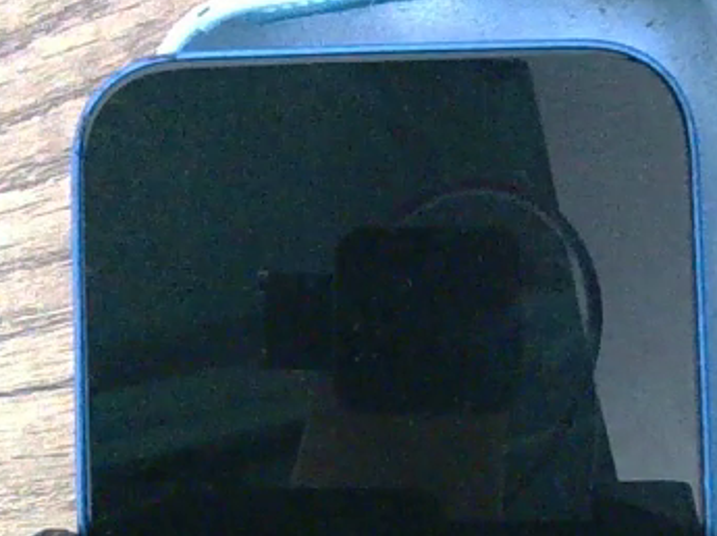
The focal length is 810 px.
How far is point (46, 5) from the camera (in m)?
0.125
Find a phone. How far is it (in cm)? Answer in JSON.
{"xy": [395, 480], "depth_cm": 9.1}
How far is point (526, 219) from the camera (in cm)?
9.0
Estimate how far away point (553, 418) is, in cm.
9.0
